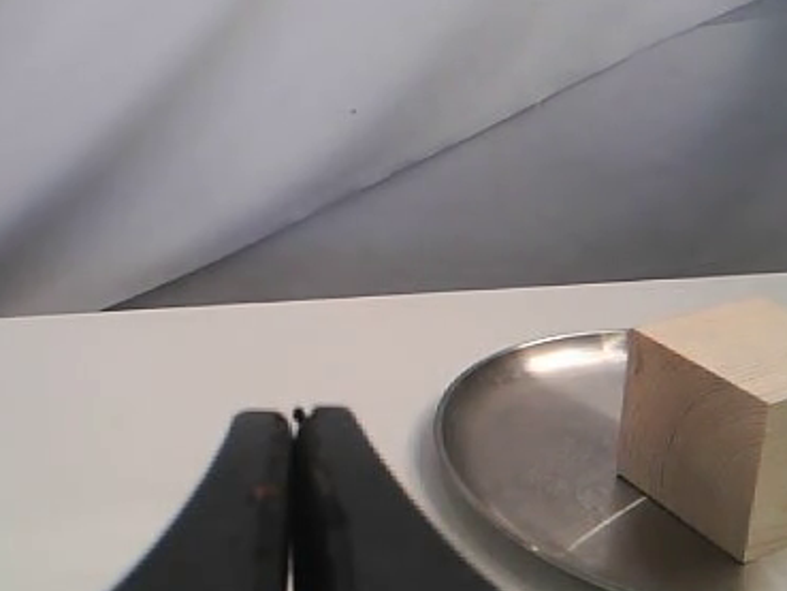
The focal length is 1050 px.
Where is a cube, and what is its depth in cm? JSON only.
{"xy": [756, 419], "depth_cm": 33.6}
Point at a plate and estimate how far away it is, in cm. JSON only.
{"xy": [523, 446], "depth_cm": 42.3}
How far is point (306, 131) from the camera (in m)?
0.707
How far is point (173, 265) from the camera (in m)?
0.732
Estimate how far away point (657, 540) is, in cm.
36.4
